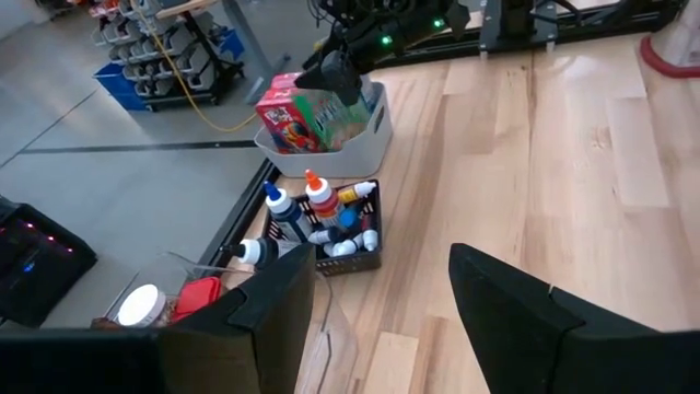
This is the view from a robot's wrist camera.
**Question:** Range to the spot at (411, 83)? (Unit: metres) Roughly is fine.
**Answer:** 0.67 metres

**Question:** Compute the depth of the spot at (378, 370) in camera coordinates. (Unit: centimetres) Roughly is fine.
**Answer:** 35 centimetres

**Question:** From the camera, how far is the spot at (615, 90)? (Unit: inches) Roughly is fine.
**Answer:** 19 inches

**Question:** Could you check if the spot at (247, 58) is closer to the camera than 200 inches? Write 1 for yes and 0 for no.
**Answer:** 1

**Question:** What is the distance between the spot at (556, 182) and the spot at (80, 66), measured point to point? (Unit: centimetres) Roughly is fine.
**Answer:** 616 centimetres

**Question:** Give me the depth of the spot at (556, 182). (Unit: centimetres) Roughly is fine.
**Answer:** 43 centimetres

